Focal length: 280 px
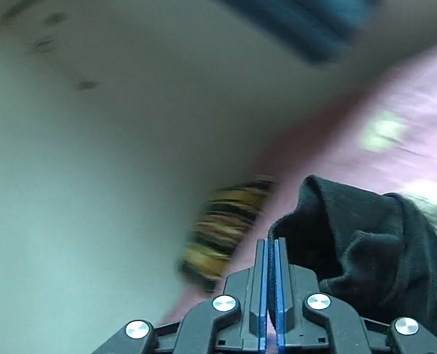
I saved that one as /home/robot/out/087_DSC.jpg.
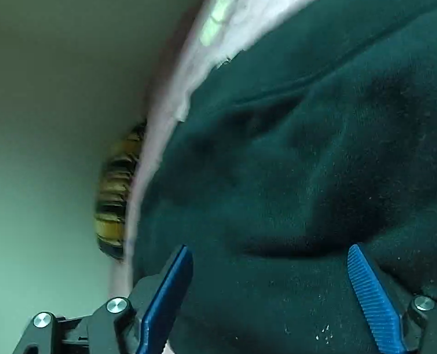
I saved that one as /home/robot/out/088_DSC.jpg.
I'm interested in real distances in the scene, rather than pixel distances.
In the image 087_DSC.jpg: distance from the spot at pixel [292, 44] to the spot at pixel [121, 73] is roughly 81 centimetres
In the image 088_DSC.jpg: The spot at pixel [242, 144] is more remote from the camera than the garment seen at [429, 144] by 10 centimetres.
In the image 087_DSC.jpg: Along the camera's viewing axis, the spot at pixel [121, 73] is 112 centimetres out.
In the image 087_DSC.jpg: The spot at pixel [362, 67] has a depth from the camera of 69 centimetres.
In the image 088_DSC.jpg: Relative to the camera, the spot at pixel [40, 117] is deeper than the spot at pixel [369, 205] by 83 centimetres.
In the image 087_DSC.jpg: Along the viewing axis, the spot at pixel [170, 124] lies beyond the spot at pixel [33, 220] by 24 centimetres.
